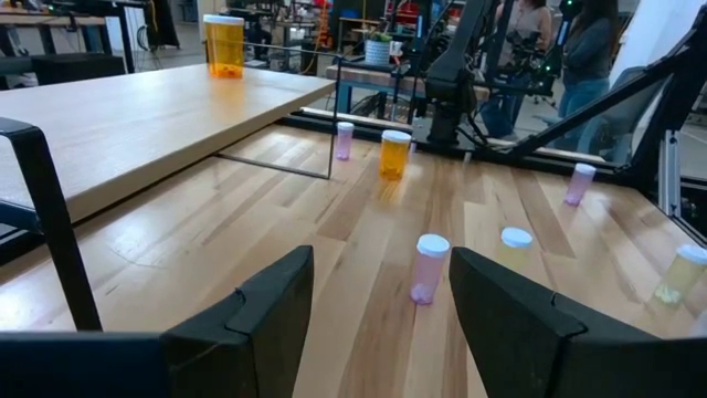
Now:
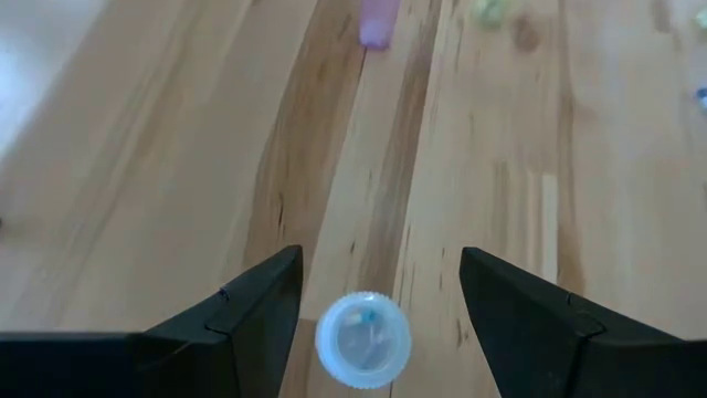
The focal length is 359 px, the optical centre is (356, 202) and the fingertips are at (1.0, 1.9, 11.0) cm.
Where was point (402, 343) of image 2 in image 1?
out of view
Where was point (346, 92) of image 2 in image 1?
[404, 334]
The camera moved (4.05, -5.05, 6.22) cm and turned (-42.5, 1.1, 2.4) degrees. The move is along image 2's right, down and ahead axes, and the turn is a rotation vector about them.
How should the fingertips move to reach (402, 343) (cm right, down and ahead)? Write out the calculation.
In image 1: out of view, so can't triangulate
Depth ~ 12.7 cm
Right of the camera = (x - centre x) * depth / focal length = (402 - 356) * 12.7 / 359 = 1.6 cm
Down from the camera = (y - centre y) * depth / focal length = (343 - 202) * 12.7 / 359 = 5.0 cm
From the fingertips = (right, down, depth) - fingertips = (1.6, 5.0, 12.7) - (1.0, 1.9, 11.0) = (0.6, 3.1, 1.7) cm
Between the fingers? no
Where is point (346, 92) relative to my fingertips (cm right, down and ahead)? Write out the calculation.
In image 1: (404, 334)
Lens distortion: small
Without the rotation = (404, 334) rotated by (42.5, -1.1, -2.4) degrees = (397, 53)
Shift in x = 397 - 346 = 51 px
Pixels from centre = 397 - 356 = 41 px
Depth = (focal length * move right - pixels from centre * move ahead) / shift = (359 * 4.05 - 41 * 6.22) / 51 = (1453.95 - 255.02) / 51 = 1198.93 / 51 = 23.5 cm
Right of the camera = (x - centre x) * depth / focal length = (346 - 356) * 23.5 / 359 = -0.7 cm
Down from the camera = (y - centre y) * depth / focal length = (92 - 202) * 23.5 / 359 = -7.2 cm
From the fingertips = (right, down, depth) - fingertips = (-0.7, -7.2, 23.5) - (1.0, 1.9, 11.0) = (-1.7, -9.1, 12.5) cm
Between the fingers? no
